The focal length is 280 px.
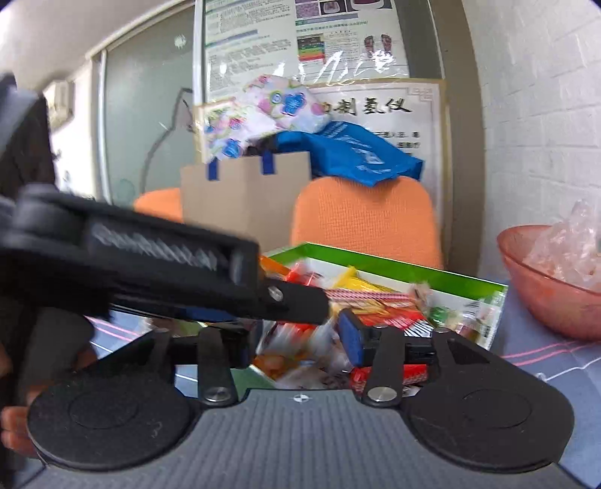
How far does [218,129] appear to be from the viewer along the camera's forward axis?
856 millimetres

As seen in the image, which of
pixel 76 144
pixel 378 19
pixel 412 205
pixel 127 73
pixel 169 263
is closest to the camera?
pixel 169 263

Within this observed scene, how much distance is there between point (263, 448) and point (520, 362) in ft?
0.883

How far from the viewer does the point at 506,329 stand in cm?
23.9

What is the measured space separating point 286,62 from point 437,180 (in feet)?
2.208

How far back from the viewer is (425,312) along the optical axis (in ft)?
0.679

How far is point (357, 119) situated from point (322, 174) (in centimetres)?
30.6

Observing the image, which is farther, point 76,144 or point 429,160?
point 76,144

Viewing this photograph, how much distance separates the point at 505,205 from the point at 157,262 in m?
0.872

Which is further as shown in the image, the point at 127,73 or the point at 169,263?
the point at 127,73

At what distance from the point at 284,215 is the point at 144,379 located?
72.9cm

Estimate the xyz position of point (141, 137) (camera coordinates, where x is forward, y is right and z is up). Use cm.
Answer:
(111.9, -78.7, 52.2)

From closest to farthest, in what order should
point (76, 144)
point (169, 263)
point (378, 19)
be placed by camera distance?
point (169, 263) < point (378, 19) < point (76, 144)

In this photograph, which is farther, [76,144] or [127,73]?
[76,144]

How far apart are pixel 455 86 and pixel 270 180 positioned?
0.697m

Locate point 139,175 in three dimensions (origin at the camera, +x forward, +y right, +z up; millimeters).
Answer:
(1182, -808, 341)

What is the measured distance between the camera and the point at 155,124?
1.082m

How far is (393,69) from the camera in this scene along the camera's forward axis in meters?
0.767

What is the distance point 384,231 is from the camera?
24.34 inches

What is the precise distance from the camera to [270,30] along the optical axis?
0.813 m

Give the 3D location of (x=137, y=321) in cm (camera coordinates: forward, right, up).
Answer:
(32.7, -22.9, -10.5)

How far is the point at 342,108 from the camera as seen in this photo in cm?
86.8

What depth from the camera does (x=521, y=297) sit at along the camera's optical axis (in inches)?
9.30
